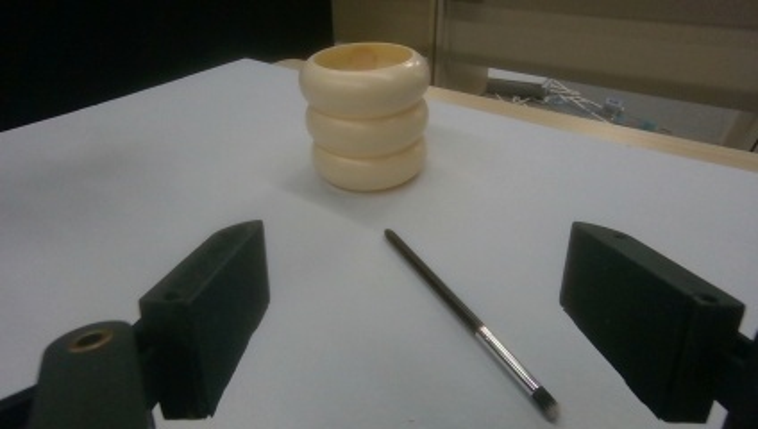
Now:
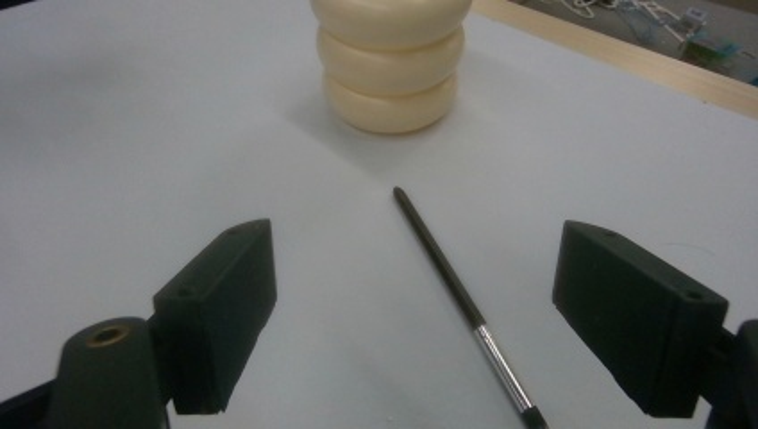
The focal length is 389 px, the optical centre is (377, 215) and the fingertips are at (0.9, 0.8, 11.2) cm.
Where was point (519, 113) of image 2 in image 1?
[483, 167]
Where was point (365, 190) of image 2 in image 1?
[357, 235]
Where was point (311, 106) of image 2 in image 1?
[302, 176]
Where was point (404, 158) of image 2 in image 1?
[390, 208]
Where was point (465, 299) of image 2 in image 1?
[463, 310]
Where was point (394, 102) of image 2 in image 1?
[374, 162]
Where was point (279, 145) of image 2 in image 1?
[276, 207]
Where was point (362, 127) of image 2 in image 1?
[349, 188]
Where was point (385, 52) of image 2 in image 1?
[363, 120]
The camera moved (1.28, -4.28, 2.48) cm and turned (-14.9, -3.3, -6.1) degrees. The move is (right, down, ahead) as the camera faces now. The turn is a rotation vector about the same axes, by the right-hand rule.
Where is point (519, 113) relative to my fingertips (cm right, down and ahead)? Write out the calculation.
Match in image 1: (483, 167)
Lens distortion: small
With the camera's turn undone = (483, 167) rotated by (14.9, 3.3, 6.1) degrees = (526, 71)
Disparity in y = 71 − 113 = -42 px
Pixels from centre = 71 − 215 = -144 px
Depth = (focal length × move down − pixels from centre × move ahead) / disparity = (389 × (-4.28) − (-144) × 2.48) / (-42) = (-1664.92 − (-357.12)) / (-42) = -1307.8 / (-42) = 31.1 cm
Right of the camera = (x − centre x) × depth / focal length = (519 − 377) × 31.1 / 389 = 11.4 cm
Down from the camera = (y − centre y) × depth / focal length = (113 − 215) × 31.1 / 389 = -8.2 cm
Offset = (right, down, depth) − fingertips = (11.4, -8.2, 31.1) − (0.9, 0.8, 11.2) = (10.5, -9.0, 19.9) cm
Would closing now pinch that exact spot? no
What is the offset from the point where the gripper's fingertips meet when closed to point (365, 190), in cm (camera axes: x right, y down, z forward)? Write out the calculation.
Match in image 1: (357, 235)
Lens distortion: small
With the camera's turn undone = (357, 235) rotated by (14.9, 3.3, 6.1) degrees = (383, 132)
Disparity in y = 132 − 190 = -58 px
Pixels from centre = 132 − 215 = -83 px
Depth = (focal length × move down − pixels from centre × move ahead) / disparity = (389 × (-4.28) − (-83) × 2.48) / (-58) = (-1664.92 − (-205.84)) / (-58) = -1459.08 / (-58) = 25.2 cm
Right of the camera = (x − centre x) × depth / focal length = (365 − 377) × 25.2 / 389 = -0.8 cm
Down from the camera = (y − centre y) × depth / focal length = (190 − 215) × 25.2 / 389 = -1.6 cm
Offset = (right, down, depth) − fingertips = (-0.8, -1.6, 25.2) − (0.9, 0.8, 11.2) = (-1.7, -2.4, 14.0) cm
Would closing now pinch that exact spot? no
